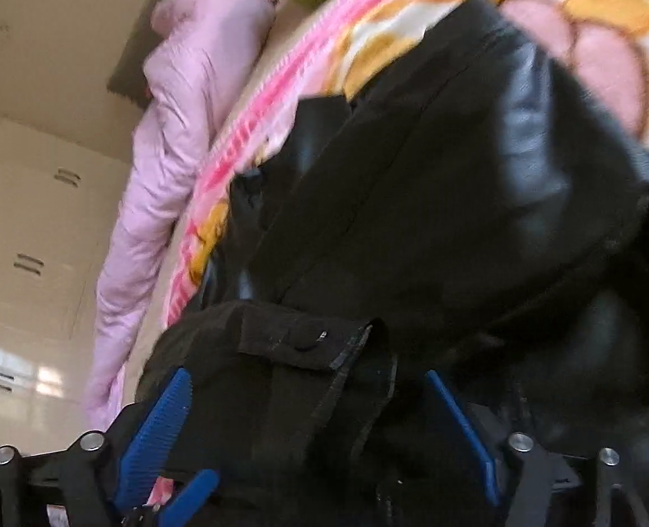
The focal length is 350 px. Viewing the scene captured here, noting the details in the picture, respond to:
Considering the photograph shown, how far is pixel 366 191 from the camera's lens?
0.616ft

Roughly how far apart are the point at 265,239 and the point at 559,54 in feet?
0.826

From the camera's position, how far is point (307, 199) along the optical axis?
9.17 inches

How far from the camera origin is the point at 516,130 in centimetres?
11.8

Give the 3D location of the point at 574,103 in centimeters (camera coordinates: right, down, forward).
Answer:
(10.6, -6.9, 10.5)

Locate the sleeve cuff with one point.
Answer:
(309,345)

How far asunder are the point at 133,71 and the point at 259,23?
4.509ft

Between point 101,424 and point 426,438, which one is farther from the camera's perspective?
point 101,424

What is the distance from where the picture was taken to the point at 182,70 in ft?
2.313

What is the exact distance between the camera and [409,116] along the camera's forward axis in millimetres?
166

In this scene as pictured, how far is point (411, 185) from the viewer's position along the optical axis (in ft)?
0.526

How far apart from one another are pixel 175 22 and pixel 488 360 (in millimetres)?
1160

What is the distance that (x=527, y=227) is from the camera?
0.359ft

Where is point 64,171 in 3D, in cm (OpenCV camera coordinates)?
(-200.2, -75.3, 205.5)

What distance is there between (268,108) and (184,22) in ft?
1.968

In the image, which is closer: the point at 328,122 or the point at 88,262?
the point at 328,122

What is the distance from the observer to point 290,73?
0.471 m

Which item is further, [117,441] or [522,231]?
[522,231]
